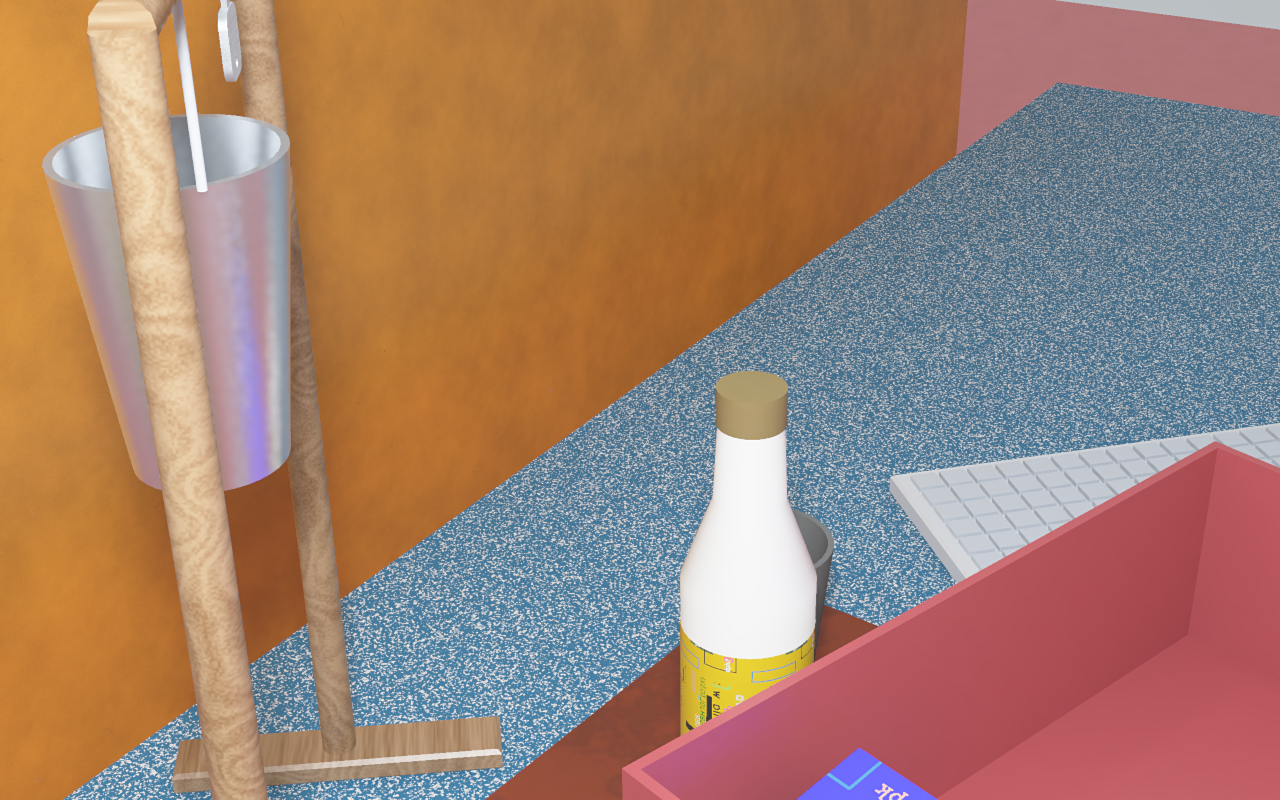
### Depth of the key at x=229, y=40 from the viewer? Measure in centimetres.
60.9

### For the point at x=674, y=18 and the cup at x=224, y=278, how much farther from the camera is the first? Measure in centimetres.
82.2

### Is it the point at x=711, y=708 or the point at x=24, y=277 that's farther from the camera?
point at x=24, y=277

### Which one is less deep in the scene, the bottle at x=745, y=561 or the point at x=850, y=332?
bottle at x=745, y=561

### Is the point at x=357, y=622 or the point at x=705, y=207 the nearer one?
point at x=357, y=622

